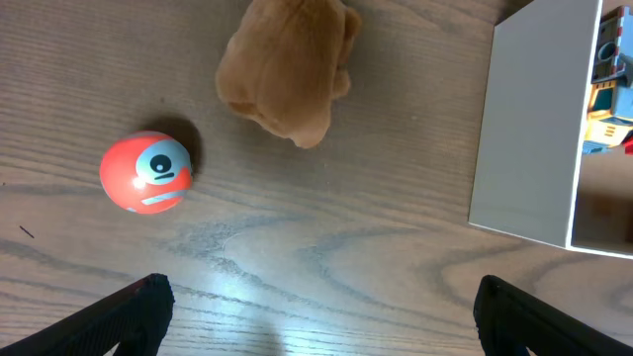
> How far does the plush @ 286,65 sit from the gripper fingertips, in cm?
14.8 cm
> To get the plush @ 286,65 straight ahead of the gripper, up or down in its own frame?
up
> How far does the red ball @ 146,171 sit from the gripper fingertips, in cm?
16.2 cm
